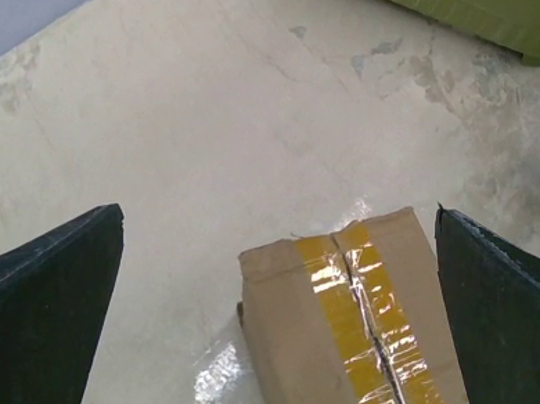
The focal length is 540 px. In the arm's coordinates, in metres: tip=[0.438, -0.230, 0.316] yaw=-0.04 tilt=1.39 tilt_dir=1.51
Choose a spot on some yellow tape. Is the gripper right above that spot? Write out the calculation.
Yellow tape: at (400, 401)
Spot straight below the gripper: (257, 334)
Gap right in the picture ≈ 0.074 m
Gap up in the picture ≈ -0.032 m
Picture right, in the arm's axes = (cos(yaw), sin(yaw)) = (cos(-0.04), sin(-0.04)) = (0.999, -0.040)
Picture up, in the arm's axes = (-sin(yaw), cos(yaw)) = (0.040, 0.999)
Move = gap right · picture right + gap up · picture up = 0.074 · (0.999, -0.040) + (-0.032) · (0.040, 0.999) = (0.073, -0.035) m
New position = tip + move = (0.438, -0.230) + (0.073, -0.035) = (0.511, -0.265) m
Distance to move = √(0.073² + (-0.035)²) = 0.081 m
Lined up (within 0.02 m)? 0.081 ≥ 0.02, so no
